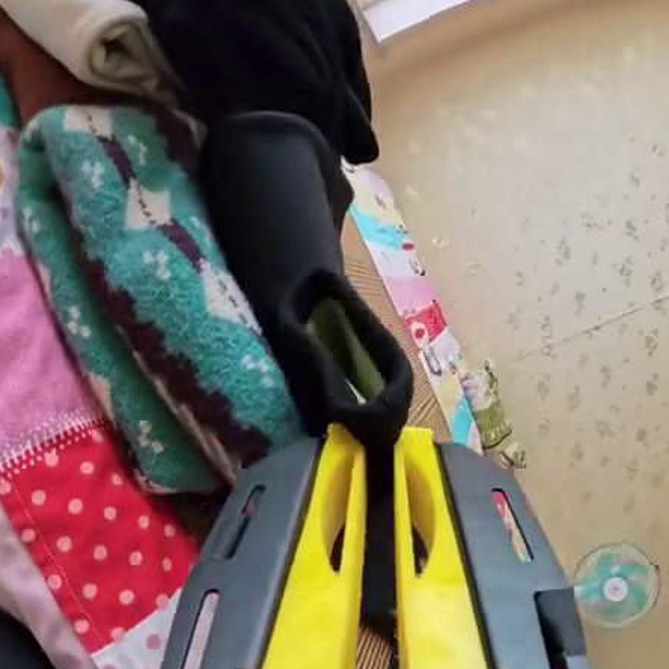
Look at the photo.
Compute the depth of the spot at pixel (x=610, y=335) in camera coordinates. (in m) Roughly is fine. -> Around 1.7 m
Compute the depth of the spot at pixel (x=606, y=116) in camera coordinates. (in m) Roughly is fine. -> Around 1.7 m
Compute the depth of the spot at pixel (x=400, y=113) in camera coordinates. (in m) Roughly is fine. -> Around 2.0 m
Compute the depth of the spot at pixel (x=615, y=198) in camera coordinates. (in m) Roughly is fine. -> Around 1.7 m
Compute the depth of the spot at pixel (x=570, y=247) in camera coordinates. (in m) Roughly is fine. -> Around 1.8 m
